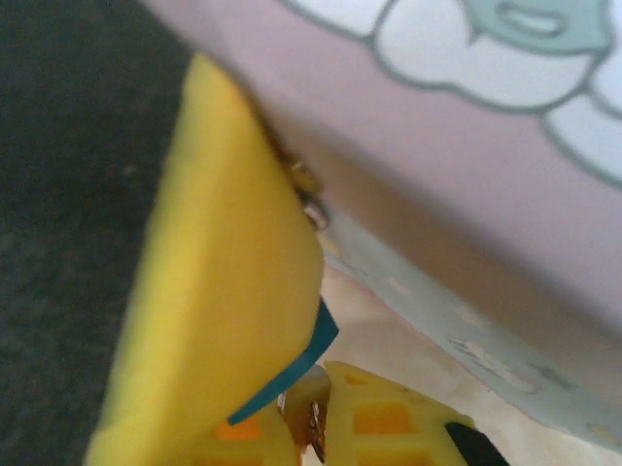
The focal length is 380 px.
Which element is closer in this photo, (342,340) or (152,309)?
(152,309)

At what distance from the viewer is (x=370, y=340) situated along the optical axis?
11.8 centimetres

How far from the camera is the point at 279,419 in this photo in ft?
0.215

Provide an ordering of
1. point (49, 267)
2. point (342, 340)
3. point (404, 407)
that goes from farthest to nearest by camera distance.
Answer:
point (342, 340) → point (404, 407) → point (49, 267)

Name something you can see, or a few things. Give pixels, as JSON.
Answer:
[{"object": "key", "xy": [315, 423]}, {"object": "tin", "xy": [437, 146]}]

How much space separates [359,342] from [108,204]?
4.02 inches

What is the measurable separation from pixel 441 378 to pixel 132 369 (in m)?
0.111

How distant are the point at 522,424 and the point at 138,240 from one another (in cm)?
13.3

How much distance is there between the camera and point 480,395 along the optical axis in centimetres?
11.8

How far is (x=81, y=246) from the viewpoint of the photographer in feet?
0.082

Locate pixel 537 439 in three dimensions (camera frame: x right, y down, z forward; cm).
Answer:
(7.0, 6.3, 11.7)

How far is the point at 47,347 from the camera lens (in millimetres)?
24

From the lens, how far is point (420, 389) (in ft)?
0.384

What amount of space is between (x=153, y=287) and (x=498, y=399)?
0.124 meters

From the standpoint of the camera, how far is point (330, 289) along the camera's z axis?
120 mm

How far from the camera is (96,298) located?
1.00 inches

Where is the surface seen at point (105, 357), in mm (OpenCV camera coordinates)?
(-14, 8, 26)

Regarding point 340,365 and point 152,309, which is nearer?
point 152,309
